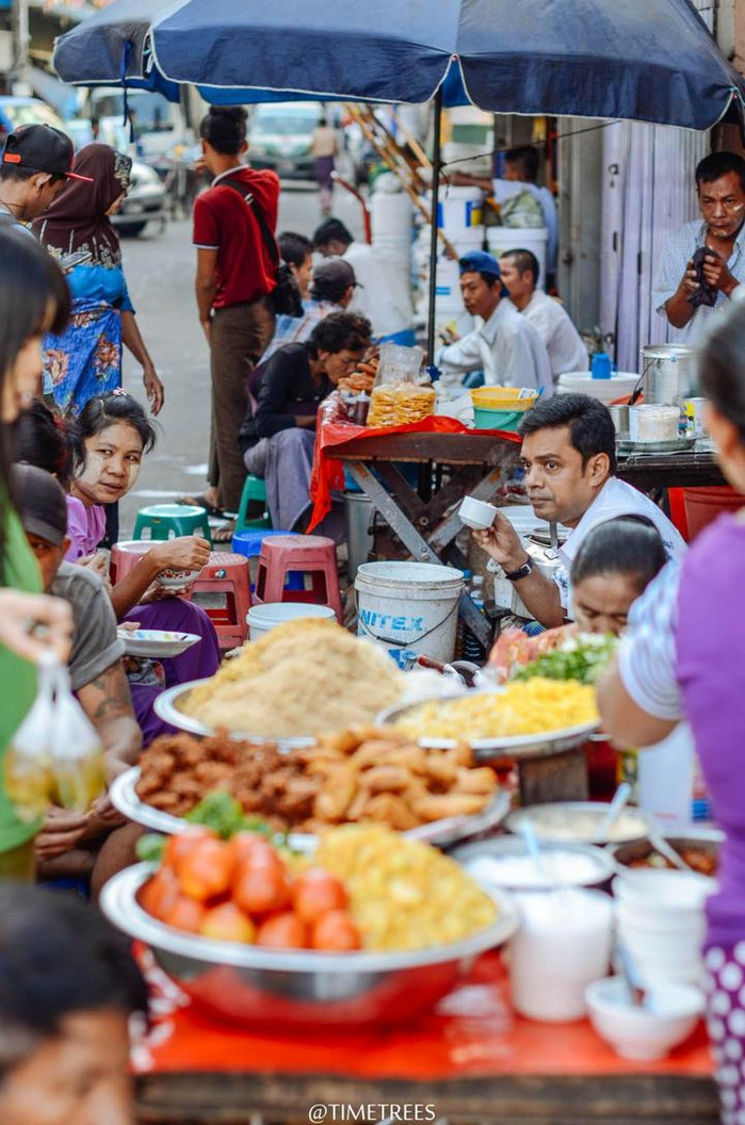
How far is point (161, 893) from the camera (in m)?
2.346
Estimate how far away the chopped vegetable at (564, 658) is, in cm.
318.4
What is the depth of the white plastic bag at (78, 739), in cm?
228.1
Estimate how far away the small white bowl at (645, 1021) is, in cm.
217.0
